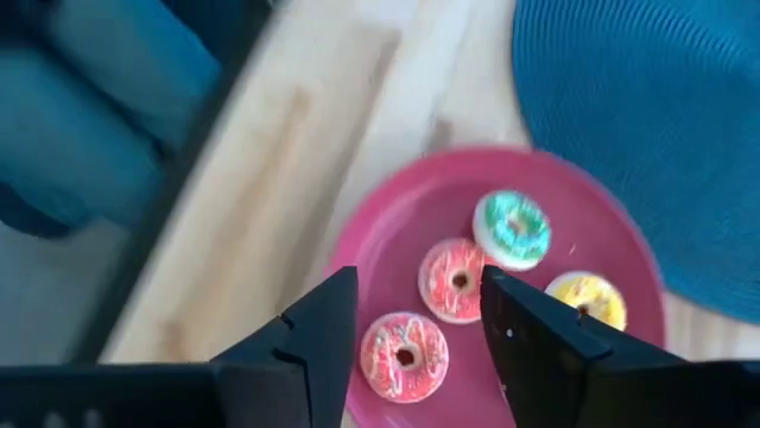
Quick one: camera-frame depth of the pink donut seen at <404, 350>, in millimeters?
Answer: 204
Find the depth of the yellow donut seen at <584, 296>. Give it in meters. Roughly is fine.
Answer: 0.21
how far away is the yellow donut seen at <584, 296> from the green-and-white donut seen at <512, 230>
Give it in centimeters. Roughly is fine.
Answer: 5
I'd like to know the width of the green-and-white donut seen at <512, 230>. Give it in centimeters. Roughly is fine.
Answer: 5
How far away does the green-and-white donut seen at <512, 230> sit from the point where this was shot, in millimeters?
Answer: 217
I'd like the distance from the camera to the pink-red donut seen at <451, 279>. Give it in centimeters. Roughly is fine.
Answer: 21
